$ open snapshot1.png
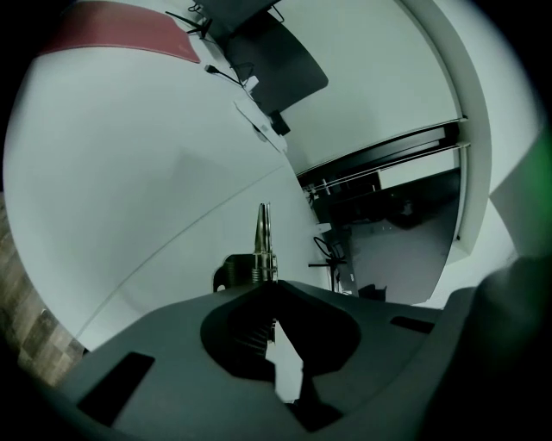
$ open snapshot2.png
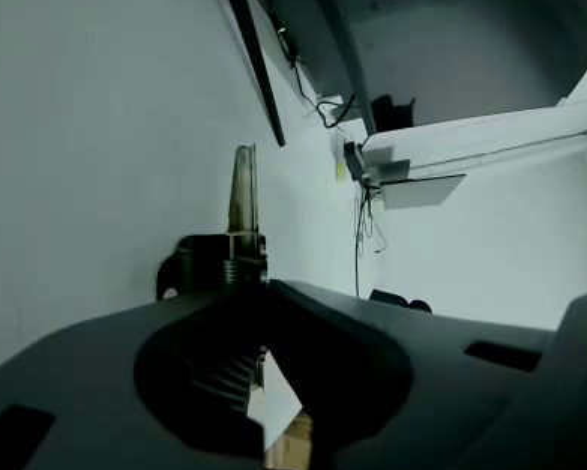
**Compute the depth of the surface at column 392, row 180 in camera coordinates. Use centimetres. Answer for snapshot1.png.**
54.1 centimeters

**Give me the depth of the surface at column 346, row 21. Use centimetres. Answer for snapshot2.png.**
14.5 centimeters

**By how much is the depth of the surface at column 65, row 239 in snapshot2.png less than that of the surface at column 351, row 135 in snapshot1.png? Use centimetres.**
40.5 centimeters

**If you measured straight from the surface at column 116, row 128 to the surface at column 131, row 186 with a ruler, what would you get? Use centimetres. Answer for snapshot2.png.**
3.2 centimeters

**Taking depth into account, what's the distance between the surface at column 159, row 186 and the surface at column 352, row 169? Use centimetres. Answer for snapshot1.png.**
77.2 centimeters

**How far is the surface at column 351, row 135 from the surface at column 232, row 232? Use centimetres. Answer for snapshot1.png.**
63.9 centimeters

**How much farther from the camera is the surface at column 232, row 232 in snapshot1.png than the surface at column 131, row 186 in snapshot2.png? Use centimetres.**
8.1 centimeters

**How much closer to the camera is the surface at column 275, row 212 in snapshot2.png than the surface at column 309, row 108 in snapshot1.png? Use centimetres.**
20.8 centimeters

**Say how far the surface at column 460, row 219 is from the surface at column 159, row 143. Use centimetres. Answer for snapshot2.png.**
190.3 centimeters

